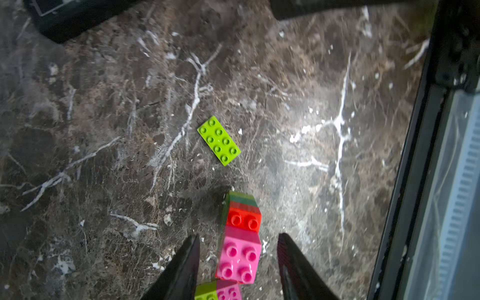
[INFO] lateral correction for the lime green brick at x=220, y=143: Left
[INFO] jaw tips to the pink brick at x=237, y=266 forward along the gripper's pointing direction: 1.8 centimeters
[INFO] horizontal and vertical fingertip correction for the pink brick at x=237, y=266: Right by 0.1 centimeters, down by 5.5 centimeters
